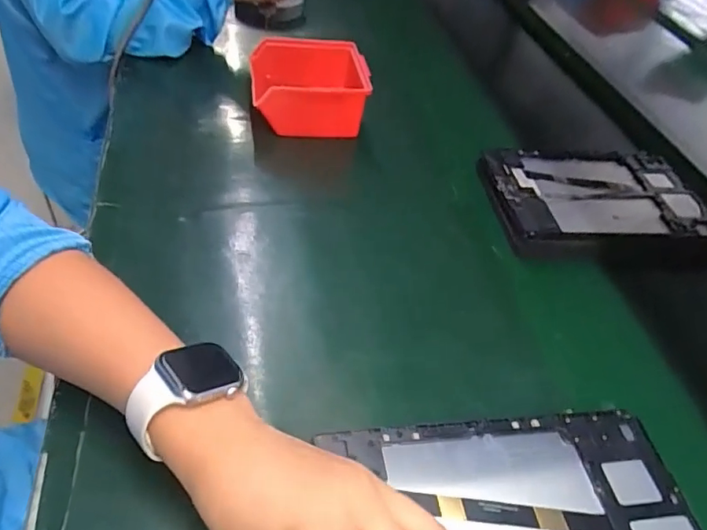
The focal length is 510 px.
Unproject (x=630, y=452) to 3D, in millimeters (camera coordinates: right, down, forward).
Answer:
(192, 132, 362)

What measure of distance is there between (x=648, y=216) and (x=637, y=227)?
0.029m

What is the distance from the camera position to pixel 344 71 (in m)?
0.679

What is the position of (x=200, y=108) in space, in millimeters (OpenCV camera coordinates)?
(-193, -194, 630)

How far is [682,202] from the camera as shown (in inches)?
23.60

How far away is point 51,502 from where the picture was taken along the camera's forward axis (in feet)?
0.980

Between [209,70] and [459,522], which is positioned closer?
[459,522]

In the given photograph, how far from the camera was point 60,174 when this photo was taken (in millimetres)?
930

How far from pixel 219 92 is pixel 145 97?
0.337ft

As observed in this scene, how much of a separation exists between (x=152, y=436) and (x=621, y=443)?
0.316 metres

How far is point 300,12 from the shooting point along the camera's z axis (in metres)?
0.806

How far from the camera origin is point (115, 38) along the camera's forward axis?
655 millimetres

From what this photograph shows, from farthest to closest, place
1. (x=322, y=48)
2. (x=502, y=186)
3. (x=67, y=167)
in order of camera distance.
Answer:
(x=67, y=167), (x=322, y=48), (x=502, y=186)

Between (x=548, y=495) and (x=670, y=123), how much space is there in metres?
1.204

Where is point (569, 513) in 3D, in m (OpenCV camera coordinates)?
(0.136, 0.158, 0.324)

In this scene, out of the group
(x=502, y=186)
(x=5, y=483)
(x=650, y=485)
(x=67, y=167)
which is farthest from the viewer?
(x=67, y=167)

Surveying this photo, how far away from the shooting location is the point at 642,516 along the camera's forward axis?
1.085ft

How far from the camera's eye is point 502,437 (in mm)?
355

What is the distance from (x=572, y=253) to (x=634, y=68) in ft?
3.046

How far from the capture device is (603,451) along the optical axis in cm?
35.9

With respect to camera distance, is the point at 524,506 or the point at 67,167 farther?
the point at 67,167

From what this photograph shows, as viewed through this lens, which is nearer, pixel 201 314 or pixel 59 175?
pixel 201 314

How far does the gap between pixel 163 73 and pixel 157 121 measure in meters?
0.094
